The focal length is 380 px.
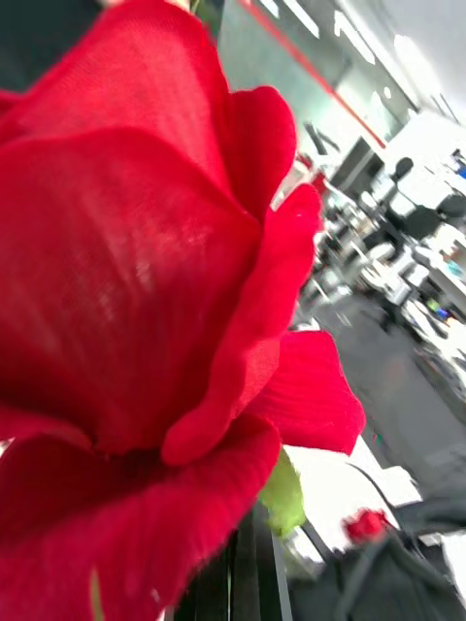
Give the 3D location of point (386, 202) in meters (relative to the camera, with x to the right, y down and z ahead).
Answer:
(0.879, -0.612, 2.136)

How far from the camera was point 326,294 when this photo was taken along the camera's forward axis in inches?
91.79

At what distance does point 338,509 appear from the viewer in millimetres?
632

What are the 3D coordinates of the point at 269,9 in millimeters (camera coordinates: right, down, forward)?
(525, -4119, 5130)

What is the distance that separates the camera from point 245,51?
5.309 meters

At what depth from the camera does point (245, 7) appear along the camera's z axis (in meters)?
5.019

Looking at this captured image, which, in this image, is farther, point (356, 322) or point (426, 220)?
point (356, 322)

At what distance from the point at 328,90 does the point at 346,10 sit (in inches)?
39.38

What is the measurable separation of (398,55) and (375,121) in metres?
1.017

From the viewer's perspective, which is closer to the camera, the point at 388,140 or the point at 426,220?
the point at 426,220

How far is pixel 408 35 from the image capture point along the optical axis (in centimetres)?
495.7

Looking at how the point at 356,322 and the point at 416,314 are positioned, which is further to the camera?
the point at 356,322

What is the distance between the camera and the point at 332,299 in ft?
7.630

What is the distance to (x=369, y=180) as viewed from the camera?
3.386m

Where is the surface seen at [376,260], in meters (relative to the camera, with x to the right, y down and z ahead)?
(0.857, -0.297, 2.243)

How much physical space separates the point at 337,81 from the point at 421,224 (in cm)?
498.3

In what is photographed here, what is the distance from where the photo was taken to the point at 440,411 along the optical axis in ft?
12.672

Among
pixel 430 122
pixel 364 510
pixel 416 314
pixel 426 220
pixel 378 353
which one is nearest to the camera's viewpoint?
pixel 364 510

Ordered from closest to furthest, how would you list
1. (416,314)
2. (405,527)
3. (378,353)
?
(405,527) → (416,314) → (378,353)

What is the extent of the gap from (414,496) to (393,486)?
0.048 meters

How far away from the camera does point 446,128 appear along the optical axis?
545.5 centimetres

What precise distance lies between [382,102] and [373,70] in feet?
1.676

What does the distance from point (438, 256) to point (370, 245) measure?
39.3 cm
